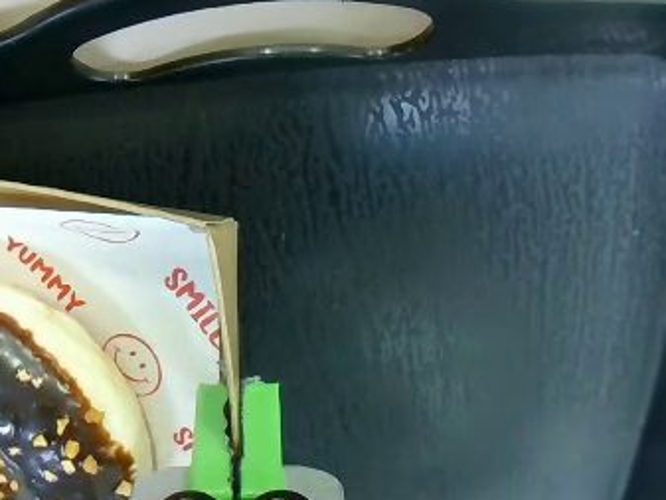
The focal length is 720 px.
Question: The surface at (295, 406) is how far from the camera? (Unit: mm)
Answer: 220 millimeters

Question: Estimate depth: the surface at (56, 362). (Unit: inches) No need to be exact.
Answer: 6 inches

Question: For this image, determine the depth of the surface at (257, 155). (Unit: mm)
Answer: 184 millimeters

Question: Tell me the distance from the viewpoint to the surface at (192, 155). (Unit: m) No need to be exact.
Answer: 0.18 meters

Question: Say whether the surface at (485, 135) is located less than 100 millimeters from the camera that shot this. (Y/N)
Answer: N

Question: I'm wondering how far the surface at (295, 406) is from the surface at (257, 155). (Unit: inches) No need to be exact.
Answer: 3 inches

